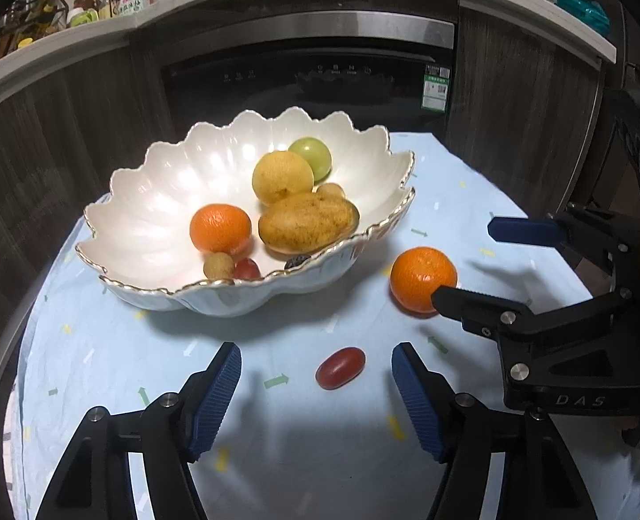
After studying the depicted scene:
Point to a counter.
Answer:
(76, 37)

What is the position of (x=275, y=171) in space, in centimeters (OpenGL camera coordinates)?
(-3.5, 7.1, -20.9)

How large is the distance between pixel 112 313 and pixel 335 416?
0.189 m

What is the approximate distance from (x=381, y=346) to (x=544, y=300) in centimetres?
14.7

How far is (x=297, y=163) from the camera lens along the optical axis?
216 mm

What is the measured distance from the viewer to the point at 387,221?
0.148 m

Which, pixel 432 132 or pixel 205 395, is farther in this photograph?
pixel 432 132

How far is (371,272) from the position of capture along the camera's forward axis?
19.9cm

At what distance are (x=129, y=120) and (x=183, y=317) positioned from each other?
1.756 feet

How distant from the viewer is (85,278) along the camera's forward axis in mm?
198

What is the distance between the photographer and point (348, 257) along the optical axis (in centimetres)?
13.6

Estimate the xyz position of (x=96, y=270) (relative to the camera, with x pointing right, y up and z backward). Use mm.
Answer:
(-144, -4, -132)

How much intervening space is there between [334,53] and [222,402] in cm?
50.0

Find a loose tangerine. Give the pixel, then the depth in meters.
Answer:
[423, 279], 0.156 meters

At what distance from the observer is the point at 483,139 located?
1.321 ft

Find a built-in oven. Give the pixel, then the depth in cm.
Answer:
[311,82], 41.6 cm

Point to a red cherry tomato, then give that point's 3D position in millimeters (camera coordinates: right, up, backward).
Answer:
(340,367), at (11, -57, -137)

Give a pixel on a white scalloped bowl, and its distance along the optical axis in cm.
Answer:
(143,223), 22.1 cm

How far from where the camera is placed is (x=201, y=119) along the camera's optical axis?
19.82 inches

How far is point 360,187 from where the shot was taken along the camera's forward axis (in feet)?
0.805

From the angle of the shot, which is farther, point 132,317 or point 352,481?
point 132,317

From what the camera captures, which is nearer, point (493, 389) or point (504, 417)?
point (504, 417)
